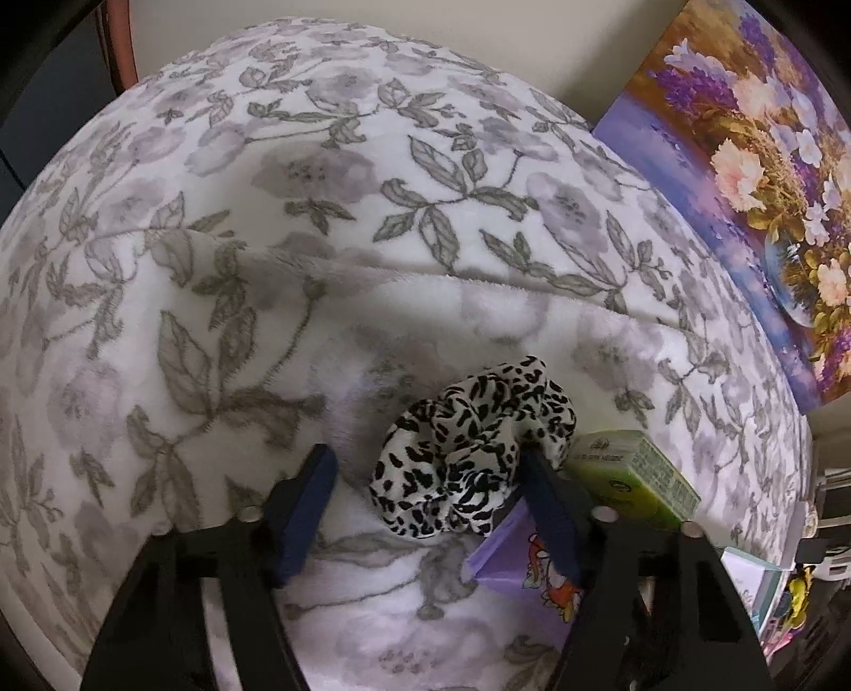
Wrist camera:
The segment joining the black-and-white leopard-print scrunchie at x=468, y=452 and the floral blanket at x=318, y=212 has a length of 14 cm.
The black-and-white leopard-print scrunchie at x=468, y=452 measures 5 cm across.
